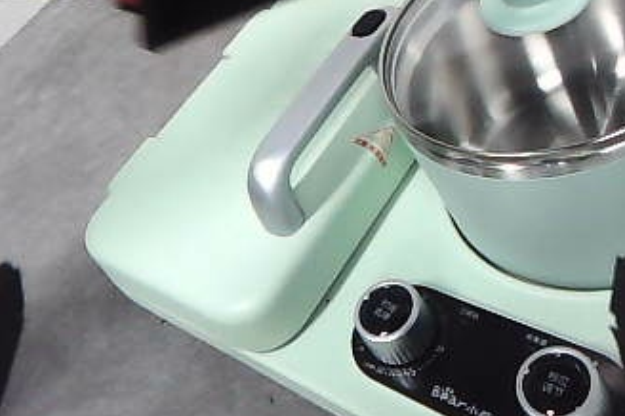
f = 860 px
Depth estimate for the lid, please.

About 36.1 cm

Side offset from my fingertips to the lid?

Right 11.1 cm

